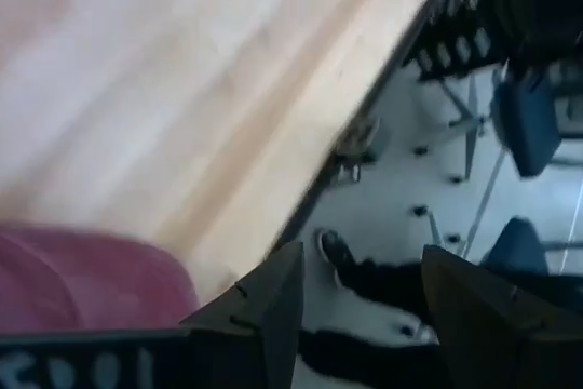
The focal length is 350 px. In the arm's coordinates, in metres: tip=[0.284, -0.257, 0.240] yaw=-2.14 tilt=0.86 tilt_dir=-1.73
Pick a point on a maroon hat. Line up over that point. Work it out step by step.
Maroon hat: pixel (85, 275)
Going straight down, the gripper lands at: (136, 214)
Error right in the picture ≈ -0.039 m
Error up in the picture ≈ -0.034 m
Picture right, in the arm's axes = (cos(yaw), sin(yaw)) = (cos(-2.14), sin(-2.14)) = (-0.539, -0.842)
Picture up, in the arm's axes = (-sin(yaw), cos(yaw)) = (0.842, -0.539)
Move = error right · picture right + error up · picture up = -0.039 · (-0.539, -0.842) + (-0.034) · (0.842, -0.539) = (-0.008, 0.051) m
New position = tip + move = (0.284, -0.257) + (-0.008, 0.051) = (0.276, -0.206) m
Distance to move = √((-0.008)² + 0.051²) = 0.052 m
Lined up to begin with (within 0.02 m)? 0.052 ≥ 0.02, so no
